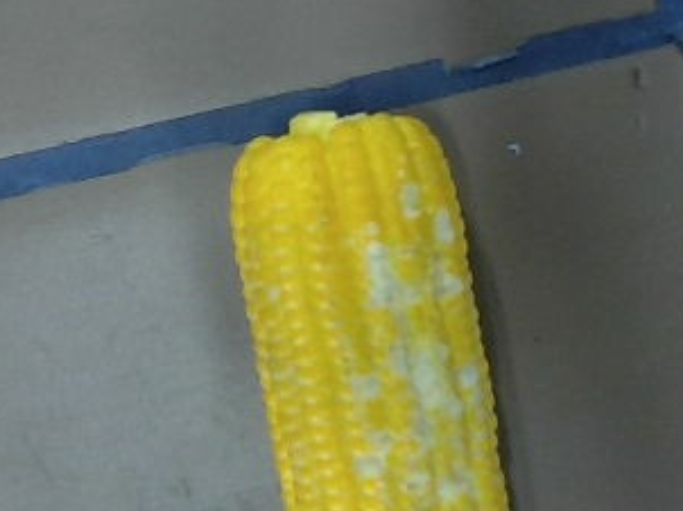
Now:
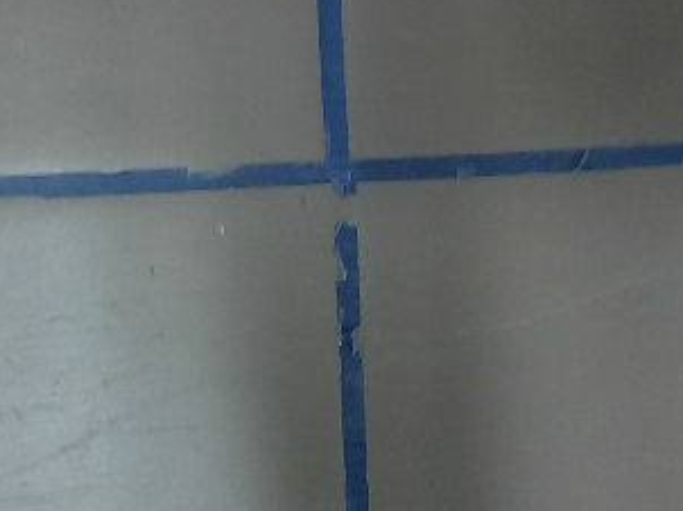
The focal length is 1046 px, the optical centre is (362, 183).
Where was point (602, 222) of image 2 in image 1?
out of view
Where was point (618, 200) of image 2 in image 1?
out of view
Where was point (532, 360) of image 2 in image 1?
out of view
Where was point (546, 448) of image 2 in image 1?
out of view
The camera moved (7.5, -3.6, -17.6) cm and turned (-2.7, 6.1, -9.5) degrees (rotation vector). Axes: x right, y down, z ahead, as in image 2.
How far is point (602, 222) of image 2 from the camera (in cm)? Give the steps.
Same point in image 1: out of view, so can't triangulate
Depth by eye ≈ 47.4 cm
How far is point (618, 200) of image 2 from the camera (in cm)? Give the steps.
Same point in image 1: out of view, so can't triangulate
Depth by eye ≈ 47.4 cm
